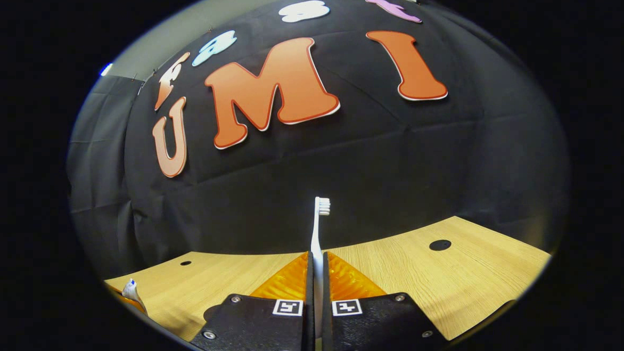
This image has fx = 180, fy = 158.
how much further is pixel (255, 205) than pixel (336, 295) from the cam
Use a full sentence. From the camera, pixel (255, 205) is more distant than pixel (336, 295) by 0.379 m.
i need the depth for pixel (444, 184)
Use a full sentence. Pixel (444, 184) appears at a camera distance of 0.352 m.
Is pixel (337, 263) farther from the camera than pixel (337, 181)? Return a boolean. False
